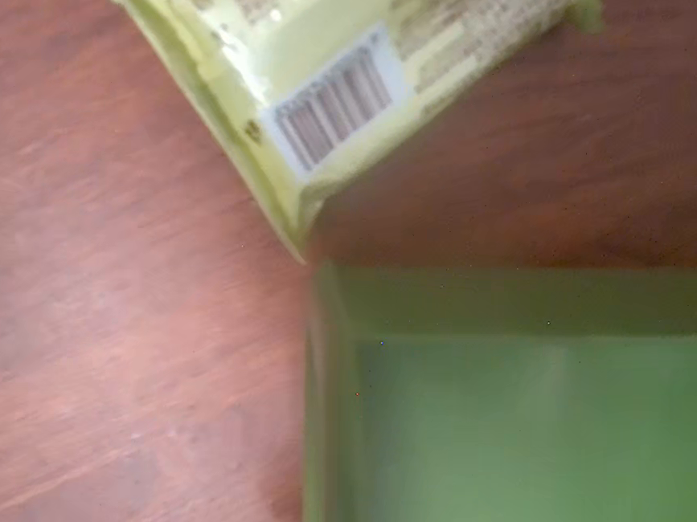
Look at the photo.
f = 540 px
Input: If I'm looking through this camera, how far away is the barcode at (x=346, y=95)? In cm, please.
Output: Around 10.5 centimeters
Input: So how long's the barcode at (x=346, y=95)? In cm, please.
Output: Around 2.8 centimeters
